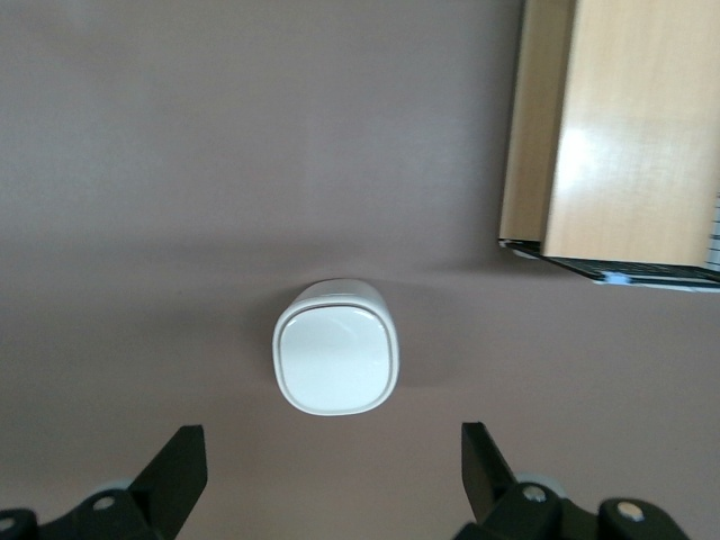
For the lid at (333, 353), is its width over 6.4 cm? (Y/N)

Y.

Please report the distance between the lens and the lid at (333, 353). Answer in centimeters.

Roughly 45.7 cm.

